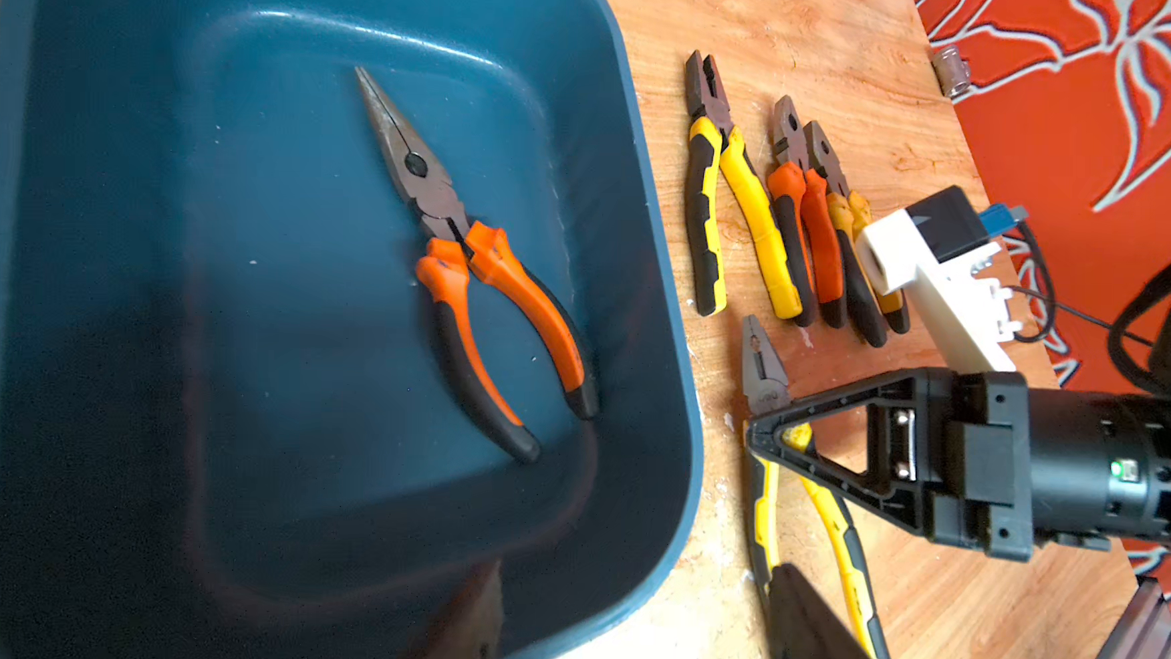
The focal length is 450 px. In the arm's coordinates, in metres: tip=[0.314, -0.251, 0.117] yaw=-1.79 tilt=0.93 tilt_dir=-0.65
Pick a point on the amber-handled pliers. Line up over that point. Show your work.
Amber-handled pliers: at (467, 246)
Going straight down, the gripper lands at: (501, 549)
Offset right in the picture ≈ -0.029 m
Offset up in the picture ≈ 0.109 m
Picture right, in the arm's axes = (cos(yaw), sin(yaw)) = (cos(-1.79), sin(-1.79)) = (-0.217, -0.976)
Picture up, in the arm's axes = (-sin(yaw), cos(yaw)) = (0.976, -0.217)
Move = offset right * picture right + offset up * picture up = -0.029 * (-0.217, -0.976) + 0.109 * (0.976, -0.217) = (0.113, 0.005) m
Goal = tip + move = (0.314, -0.251) + (0.113, 0.005) = (0.427, -0.246) m
Length of the move = sqrt(0.113^2 + 0.005^2) = 0.113 m
Already lined up (within 0.02 m)? 0.113 >= 0.02, so no
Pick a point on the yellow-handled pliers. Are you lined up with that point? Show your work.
Yellow-handled pliers: at (765, 383)
Going straight down, the gripper lands at: (501, 549)
Offset right in the picture ≈ 0.125 m
Offset up in the picture ≈ 0.072 m
Picture right, in the arm's axes = (cos(yaw), sin(yaw)) = (cos(-1.79), sin(-1.79)) = (-0.217, -0.976)
Picture up, in the arm's axes = (-sin(yaw), cos(yaw)) = (0.976, -0.217)
Move = offset right * picture right + offset up * picture up = 0.125 * (-0.217, -0.976) + 0.072 * (0.976, -0.217) = (0.043, -0.138) m
Goal = tip + move = (0.314, -0.251) + (0.043, -0.138) = (0.357, -0.389) m
Length of the move = sqrt(0.043^2 + (-0.138)^2) = 0.145 m
Lined up (within 0.02 m)? 0.145 >= 0.02, so no
